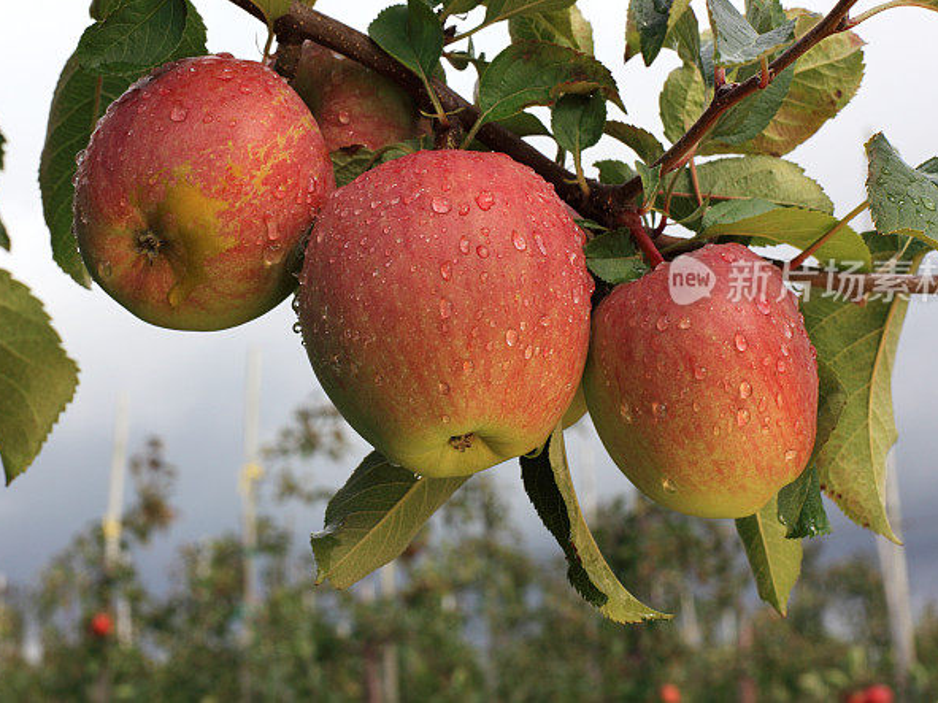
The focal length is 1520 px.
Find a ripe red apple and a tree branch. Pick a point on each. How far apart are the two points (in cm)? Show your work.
Ripe red apple: pixel (446, 310), depth: about 34.5 cm
Tree branch: pixel (286, 27), depth: about 39.9 cm
Offset in the image plane: about 8.3 cm
Depth offset = 39.9 - 34.5 = 5.4 cm
Total distance = sqrt(offset in the image plane^2 + depth offset^2) = sqrt(8.3^2 + 5.4^2) = 9.9 cm
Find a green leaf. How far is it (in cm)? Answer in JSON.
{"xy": [854, 402], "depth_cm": 43.7}
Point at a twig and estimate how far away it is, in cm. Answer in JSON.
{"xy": [795, 48], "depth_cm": 36.6}
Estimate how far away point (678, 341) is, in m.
0.365
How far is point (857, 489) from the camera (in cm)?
43.4
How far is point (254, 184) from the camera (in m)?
0.370
